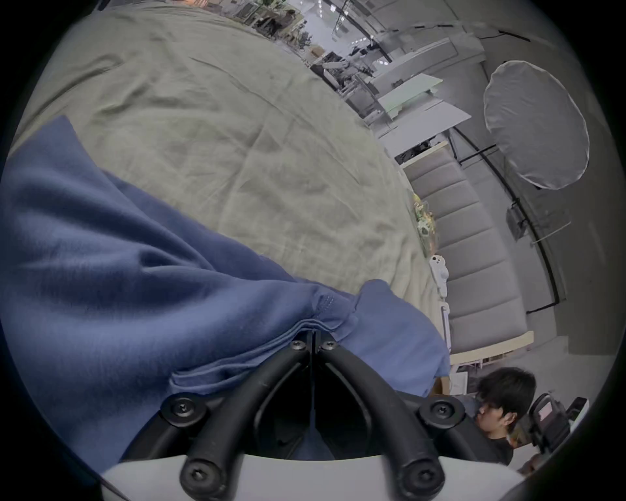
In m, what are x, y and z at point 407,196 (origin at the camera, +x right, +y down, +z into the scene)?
(0.365, -0.214, 0.644)

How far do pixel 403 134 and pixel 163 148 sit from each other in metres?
3.367

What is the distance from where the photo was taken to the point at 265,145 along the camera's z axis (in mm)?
143

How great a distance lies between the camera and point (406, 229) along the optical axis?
1.393ft

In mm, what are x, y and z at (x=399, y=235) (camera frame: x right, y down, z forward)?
(173, -32, 347)

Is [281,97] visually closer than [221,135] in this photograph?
No

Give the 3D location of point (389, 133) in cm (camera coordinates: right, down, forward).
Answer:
(137.8, -212.4, 274.2)

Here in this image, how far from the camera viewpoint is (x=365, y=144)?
0.469 metres

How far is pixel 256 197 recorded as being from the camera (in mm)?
120

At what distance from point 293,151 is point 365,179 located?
189mm

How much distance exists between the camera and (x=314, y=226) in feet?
0.514

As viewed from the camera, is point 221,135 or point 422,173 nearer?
point 221,135

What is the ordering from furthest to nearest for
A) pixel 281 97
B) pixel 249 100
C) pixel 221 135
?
pixel 281 97
pixel 249 100
pixel 221 135

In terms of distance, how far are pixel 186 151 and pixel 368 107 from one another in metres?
5.375

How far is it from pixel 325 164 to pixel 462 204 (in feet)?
2.859

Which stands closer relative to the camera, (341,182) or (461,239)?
(341,182)

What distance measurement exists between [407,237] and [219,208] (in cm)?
40.5

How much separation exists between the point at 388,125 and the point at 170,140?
3995 mm

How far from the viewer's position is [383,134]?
9.427 ft

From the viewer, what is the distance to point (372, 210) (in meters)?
0.281

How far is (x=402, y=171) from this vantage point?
0.978 m

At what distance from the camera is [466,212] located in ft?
2.208

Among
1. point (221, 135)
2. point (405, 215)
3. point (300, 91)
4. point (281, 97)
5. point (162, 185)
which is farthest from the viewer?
point (405, 215)
